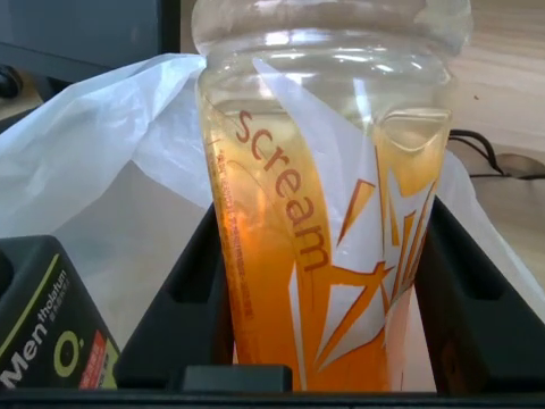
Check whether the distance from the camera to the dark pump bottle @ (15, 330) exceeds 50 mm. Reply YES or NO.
YES
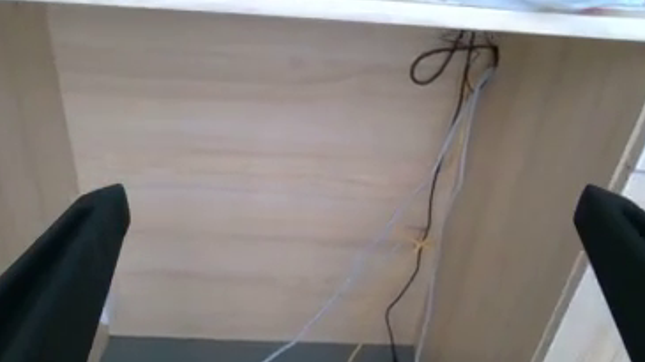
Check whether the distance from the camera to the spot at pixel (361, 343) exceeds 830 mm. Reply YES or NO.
YES
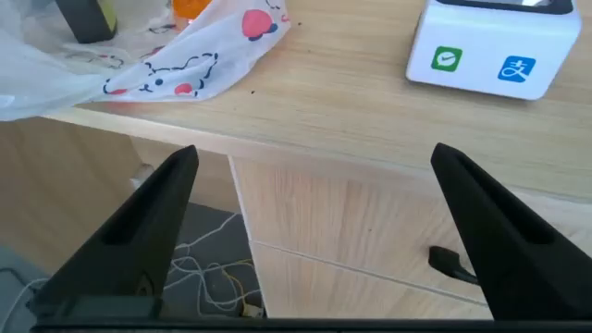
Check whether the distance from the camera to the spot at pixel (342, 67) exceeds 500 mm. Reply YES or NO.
NO
